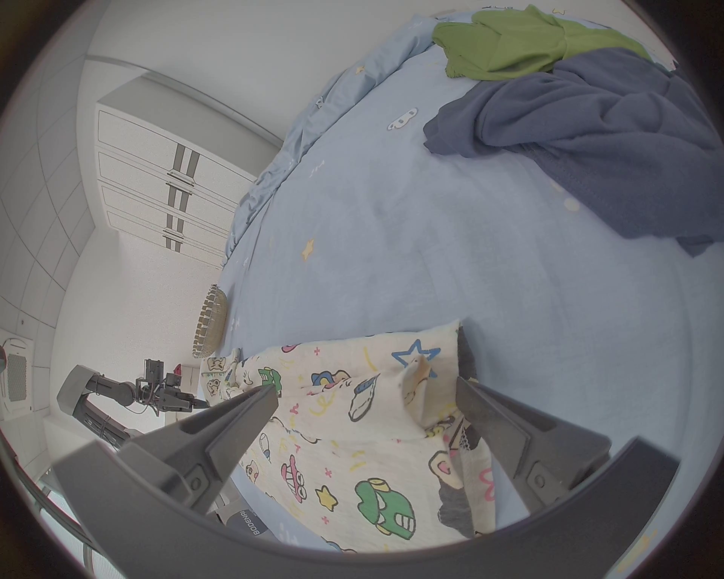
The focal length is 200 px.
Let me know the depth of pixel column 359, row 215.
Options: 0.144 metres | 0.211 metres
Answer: 0.211 metres
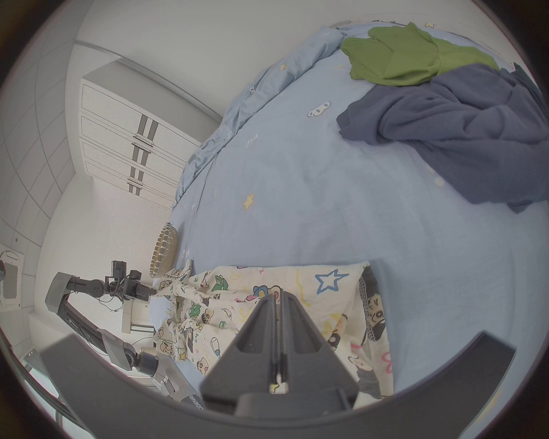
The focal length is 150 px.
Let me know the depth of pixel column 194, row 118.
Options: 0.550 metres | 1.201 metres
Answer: 1.201 metres
